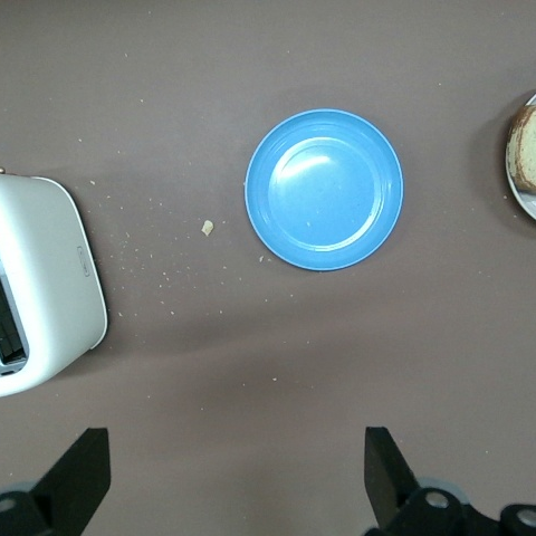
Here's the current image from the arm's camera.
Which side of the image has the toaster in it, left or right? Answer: left
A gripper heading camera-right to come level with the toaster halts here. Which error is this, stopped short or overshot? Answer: overshot
